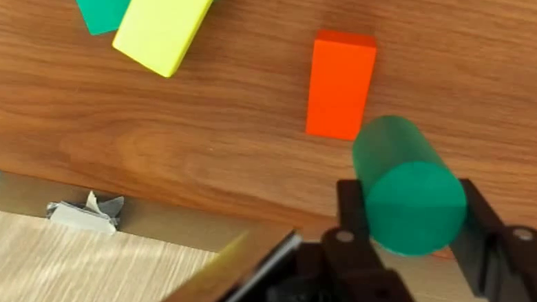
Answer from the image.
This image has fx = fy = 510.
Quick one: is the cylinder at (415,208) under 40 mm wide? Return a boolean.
true
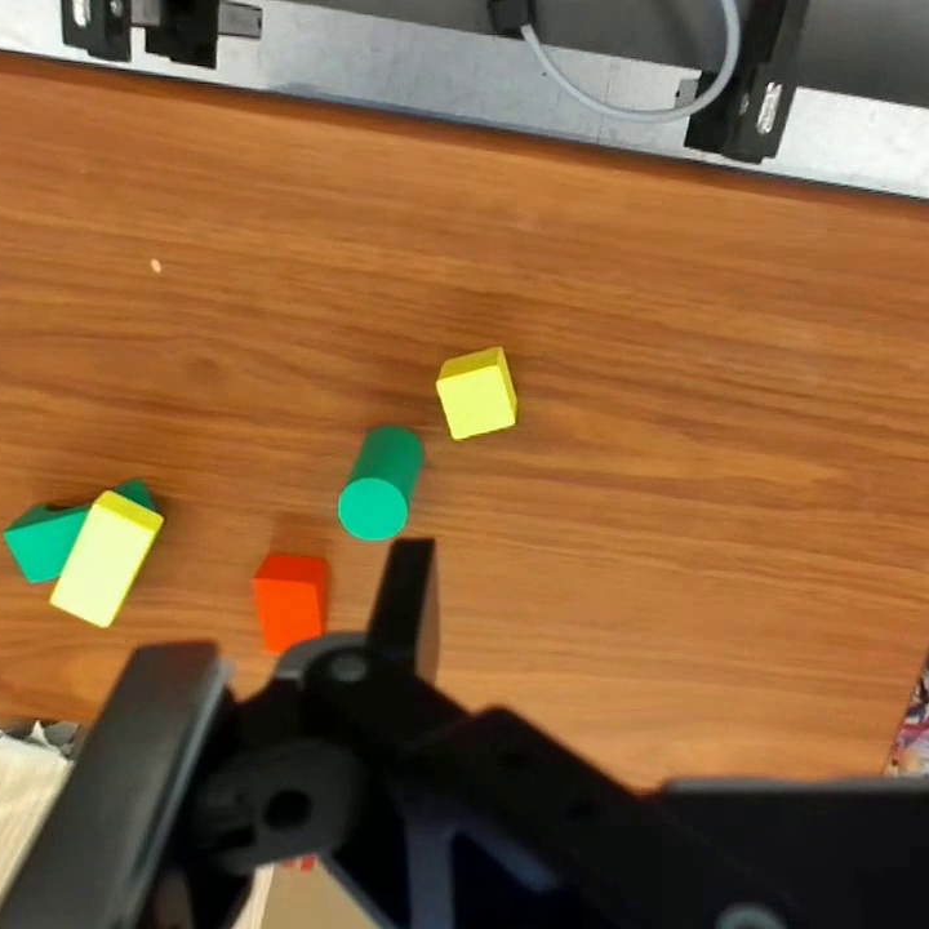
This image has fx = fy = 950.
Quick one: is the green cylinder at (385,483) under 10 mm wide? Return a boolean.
false
